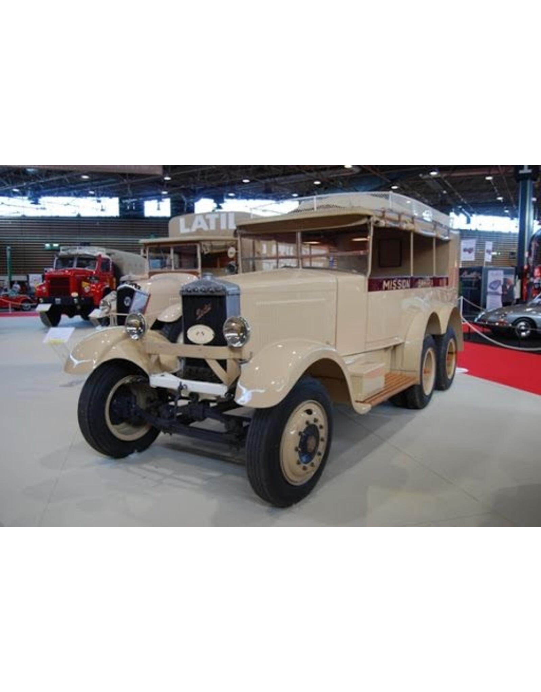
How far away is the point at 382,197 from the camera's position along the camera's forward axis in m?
5.46

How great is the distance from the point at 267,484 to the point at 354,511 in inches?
22.5

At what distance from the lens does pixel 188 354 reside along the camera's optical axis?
3.27 meters

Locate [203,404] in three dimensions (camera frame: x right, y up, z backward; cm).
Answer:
(-47, -41, -329)

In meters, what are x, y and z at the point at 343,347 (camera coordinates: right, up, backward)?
(0.61, -0.01, -3.92)

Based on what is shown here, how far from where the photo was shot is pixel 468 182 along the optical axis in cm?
2156

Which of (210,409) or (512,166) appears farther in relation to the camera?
(512,166)

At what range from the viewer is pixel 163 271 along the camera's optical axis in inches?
399

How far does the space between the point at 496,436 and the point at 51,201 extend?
2669cm

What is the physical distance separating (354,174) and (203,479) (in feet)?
58.5

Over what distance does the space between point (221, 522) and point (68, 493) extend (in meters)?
1.13

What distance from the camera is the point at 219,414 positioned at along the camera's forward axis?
10.5 feet

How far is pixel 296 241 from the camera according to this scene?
4.22 metres

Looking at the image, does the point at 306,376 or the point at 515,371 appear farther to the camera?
the point at 515,371

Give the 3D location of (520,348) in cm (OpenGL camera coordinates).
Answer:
(460, -5, -868)

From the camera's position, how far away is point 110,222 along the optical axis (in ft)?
83.5

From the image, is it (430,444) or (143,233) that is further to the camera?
(143,233)

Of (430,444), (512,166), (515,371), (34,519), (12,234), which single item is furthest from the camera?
(12,234)

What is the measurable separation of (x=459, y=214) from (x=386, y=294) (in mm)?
30561

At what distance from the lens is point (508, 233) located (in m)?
34.3

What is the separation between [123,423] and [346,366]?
71.4 inches

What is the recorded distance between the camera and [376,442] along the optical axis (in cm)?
407

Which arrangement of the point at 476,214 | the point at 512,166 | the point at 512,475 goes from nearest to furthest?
the point at 512,475 < the point at 512,166 < the point at 476,214
